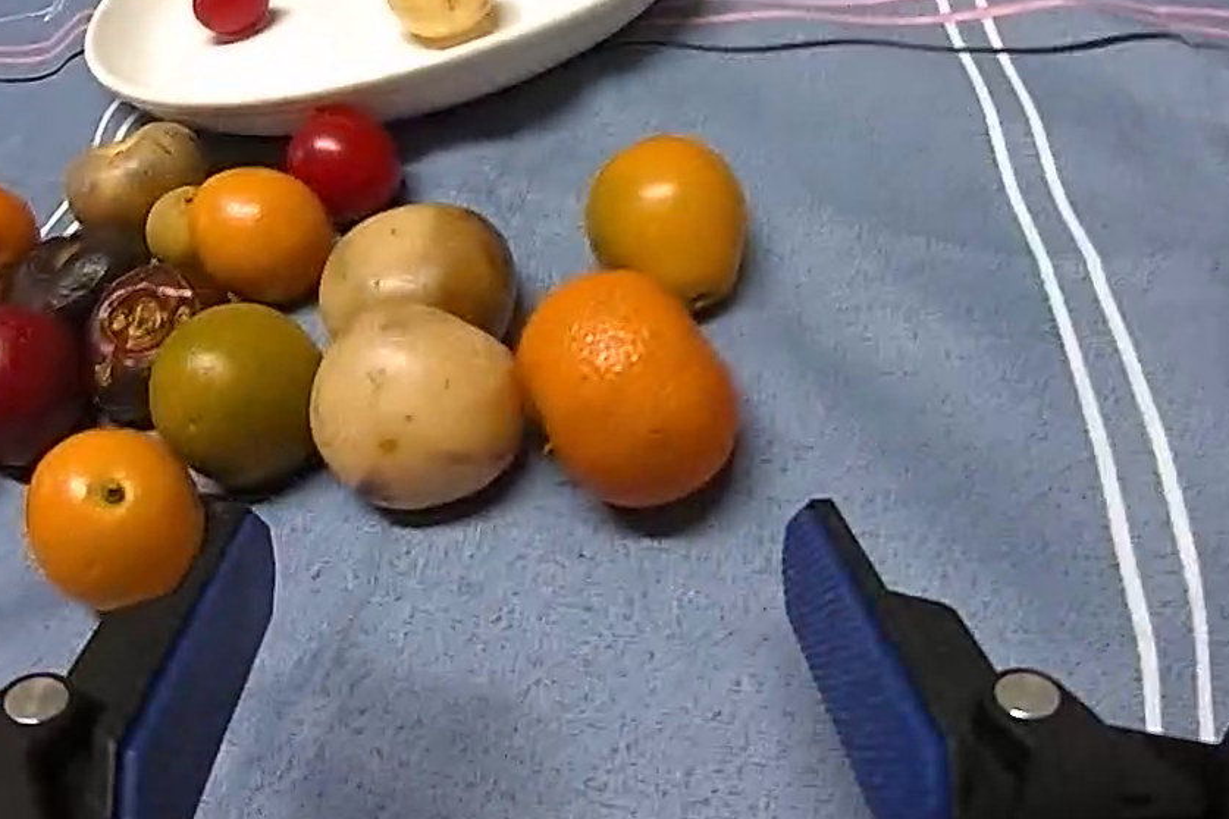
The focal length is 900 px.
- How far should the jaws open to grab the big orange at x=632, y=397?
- around 3.3 centimeters
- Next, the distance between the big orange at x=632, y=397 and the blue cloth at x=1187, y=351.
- around 13.4 centimeters
